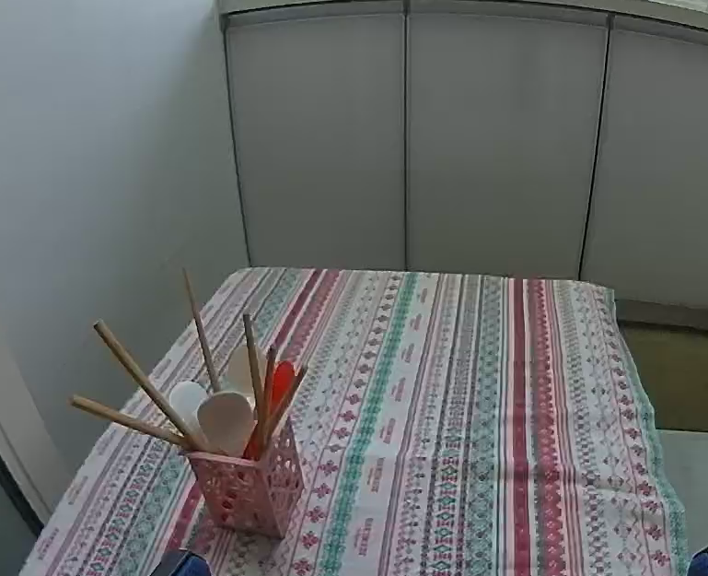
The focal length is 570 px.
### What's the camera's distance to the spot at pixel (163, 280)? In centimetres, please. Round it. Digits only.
107

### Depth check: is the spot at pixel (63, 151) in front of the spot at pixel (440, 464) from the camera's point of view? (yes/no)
No.

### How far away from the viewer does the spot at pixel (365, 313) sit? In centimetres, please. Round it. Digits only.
80

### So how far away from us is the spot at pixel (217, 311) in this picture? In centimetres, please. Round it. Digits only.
83

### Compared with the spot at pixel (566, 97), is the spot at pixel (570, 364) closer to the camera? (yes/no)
Yes.

